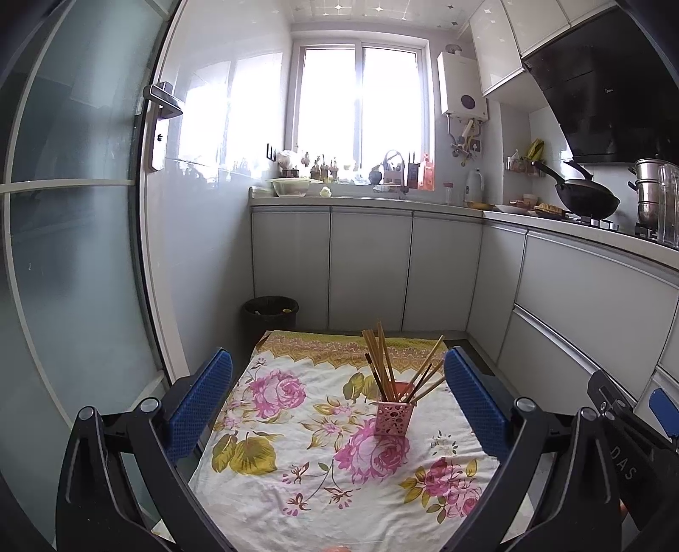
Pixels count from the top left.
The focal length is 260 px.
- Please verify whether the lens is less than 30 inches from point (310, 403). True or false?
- true
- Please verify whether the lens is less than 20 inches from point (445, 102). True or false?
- false
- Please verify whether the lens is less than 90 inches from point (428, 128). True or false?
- true
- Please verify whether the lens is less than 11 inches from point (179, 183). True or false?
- false
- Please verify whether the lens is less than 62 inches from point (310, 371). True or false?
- true
